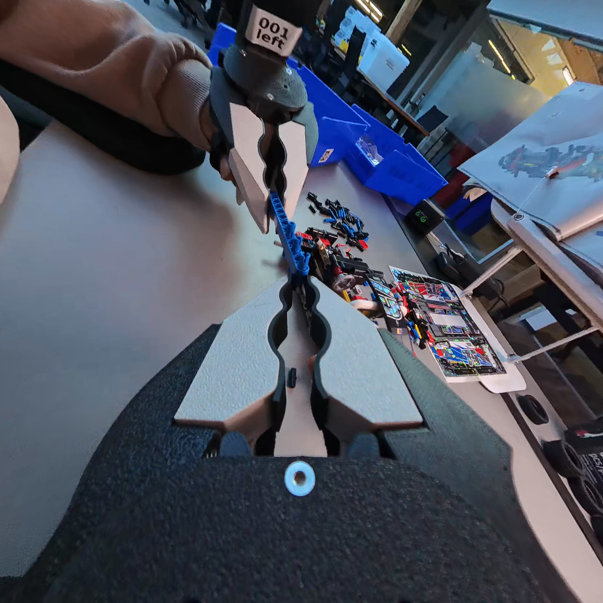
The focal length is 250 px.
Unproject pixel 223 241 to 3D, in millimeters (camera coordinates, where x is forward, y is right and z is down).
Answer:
(263, -81, -62)

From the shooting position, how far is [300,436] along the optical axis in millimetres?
186

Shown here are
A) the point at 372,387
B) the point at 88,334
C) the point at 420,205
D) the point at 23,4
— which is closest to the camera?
the point at 372,387

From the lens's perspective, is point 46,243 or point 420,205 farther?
point 420,205

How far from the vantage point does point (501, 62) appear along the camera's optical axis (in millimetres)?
4200

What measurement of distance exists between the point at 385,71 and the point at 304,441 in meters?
4.902

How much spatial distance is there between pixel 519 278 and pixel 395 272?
2.453m

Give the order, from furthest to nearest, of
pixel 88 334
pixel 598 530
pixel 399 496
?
pixel 598 530, pixel 88 334, pixel 399 496

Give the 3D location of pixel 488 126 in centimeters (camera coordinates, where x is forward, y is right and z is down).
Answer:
(411.9, 304.5, -284.5)

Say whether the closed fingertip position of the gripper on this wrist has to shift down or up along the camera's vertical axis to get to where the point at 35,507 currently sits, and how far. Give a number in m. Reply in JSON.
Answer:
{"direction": "down", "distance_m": 0.103}

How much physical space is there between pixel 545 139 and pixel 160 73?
550mm

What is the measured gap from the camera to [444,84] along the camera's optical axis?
15.682ft

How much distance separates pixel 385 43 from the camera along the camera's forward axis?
3.338 m

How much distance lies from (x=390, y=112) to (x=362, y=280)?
4.448 metres

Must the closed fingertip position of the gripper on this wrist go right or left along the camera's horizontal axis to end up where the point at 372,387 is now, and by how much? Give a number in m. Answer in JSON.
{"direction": "right", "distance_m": 0.020}

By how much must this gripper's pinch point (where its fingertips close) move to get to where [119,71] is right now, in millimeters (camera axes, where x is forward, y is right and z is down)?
(91, -175, -207)

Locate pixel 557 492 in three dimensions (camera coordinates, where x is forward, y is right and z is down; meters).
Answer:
(0.311, 0.315, 0.235)

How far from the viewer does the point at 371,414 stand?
6.5 centimetres

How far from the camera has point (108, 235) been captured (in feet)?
0.654

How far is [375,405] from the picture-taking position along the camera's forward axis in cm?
6.8

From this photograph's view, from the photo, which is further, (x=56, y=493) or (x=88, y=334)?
(x=88, y=334)

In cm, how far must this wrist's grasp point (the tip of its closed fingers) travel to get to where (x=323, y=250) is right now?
14.3

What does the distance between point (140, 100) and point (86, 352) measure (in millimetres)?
266

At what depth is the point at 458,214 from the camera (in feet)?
14.852

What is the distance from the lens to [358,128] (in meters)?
0.529

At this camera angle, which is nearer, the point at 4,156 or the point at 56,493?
the point at 56,493

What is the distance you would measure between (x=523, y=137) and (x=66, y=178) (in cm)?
63.4
